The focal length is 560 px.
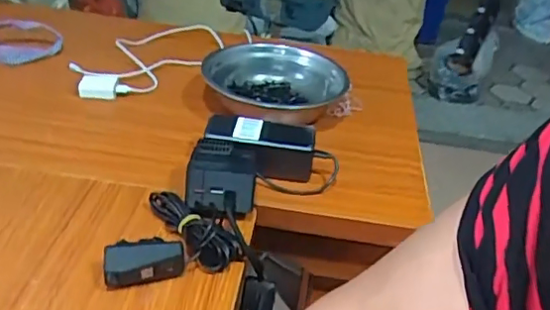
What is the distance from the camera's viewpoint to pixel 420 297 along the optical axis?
27.0 centimetres

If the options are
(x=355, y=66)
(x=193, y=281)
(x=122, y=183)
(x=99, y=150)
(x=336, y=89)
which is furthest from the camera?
(x=355, y=66)

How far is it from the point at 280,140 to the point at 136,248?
0.699 feet

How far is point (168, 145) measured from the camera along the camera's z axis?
27.95 inches

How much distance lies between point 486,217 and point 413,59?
2238 mm

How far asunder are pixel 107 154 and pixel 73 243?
160 millimetres

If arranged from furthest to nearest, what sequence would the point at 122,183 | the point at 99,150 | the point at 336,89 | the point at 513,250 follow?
the point at 336,89, the point at 99,150, the point at 122,183, the point at 513,250

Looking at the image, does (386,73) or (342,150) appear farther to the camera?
(386,73)

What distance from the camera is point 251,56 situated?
855mm

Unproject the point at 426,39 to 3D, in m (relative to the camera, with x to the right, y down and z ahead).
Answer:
(0.710, -0.543, 2.649)

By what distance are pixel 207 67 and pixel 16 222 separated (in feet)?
1.202

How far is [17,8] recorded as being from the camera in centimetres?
105.6

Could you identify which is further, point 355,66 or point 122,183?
point 355,66

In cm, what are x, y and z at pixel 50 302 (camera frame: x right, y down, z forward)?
(-19.3, 12.7, 48.0)

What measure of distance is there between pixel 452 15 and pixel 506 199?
2.709 meters

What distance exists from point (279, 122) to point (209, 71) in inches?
6.85

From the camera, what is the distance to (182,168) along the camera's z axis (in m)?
0.665

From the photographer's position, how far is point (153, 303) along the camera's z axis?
19.42 inches

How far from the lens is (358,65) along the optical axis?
938 mm

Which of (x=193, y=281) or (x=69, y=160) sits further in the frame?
(x=69, y=160)

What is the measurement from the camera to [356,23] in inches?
91.53

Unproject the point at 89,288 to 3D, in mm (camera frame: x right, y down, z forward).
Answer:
(-167, 121, 505)

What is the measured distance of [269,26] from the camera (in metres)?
1.233
